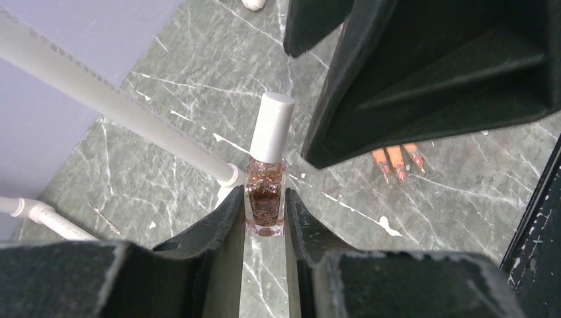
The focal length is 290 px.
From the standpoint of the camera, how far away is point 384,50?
0.076 metres

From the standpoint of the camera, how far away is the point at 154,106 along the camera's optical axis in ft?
1.797

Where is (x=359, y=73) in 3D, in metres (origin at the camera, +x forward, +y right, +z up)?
(0.079, 0.022, 0.024)

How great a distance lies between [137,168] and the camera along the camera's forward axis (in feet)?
1.675

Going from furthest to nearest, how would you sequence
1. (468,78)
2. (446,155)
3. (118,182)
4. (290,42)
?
(118,182) → (446,155) → (290,42) → (468,78)

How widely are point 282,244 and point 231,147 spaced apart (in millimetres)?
178

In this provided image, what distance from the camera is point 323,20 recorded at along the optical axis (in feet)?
0.521

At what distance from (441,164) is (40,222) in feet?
2.174

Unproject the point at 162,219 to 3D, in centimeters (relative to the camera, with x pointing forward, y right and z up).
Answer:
(46.1, -19.0, -9.5)

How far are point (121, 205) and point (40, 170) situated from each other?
199 millimetres

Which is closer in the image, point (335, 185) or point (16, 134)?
point (335, 185)

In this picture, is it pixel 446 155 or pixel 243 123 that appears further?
pixel 243 123

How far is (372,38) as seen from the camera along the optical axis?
0.222 feet

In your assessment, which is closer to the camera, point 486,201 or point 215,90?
point 486,201

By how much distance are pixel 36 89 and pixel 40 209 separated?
21.1 centimetres

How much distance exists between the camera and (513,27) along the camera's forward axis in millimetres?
72

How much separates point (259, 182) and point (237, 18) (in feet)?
1.714

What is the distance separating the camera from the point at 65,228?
18.85 inches

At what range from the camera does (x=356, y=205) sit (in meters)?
0.383

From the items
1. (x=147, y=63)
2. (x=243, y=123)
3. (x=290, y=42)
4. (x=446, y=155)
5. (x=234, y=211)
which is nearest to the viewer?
(x=234, y=211)

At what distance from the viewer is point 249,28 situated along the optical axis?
542 mm

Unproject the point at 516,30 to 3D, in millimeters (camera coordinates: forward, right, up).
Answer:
(72, 60, 33)
